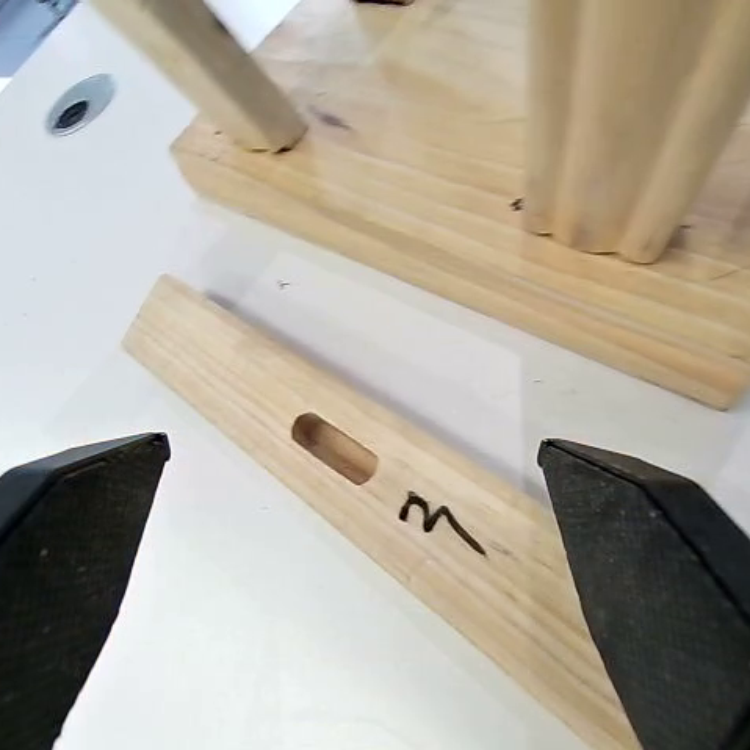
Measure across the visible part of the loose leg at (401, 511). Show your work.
True size ≈ 3.6 cm
Endpoints: (366, 553), (455, 450)
Size in pixels = √((455 - 366)² + (553 - 450)²) = 136 px
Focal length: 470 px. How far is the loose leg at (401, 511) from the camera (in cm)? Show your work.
Depth = focal length · true size / size in pixels = 470 · 3.6 / 136 = 12.4 cm
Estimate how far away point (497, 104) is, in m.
0.165
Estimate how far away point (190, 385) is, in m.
0.170
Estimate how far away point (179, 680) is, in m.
0.146
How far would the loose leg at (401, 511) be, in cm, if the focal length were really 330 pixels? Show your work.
Depth = focal length · true size / size in pixels = 330 · 3.6 / 136 = 8.7 cm
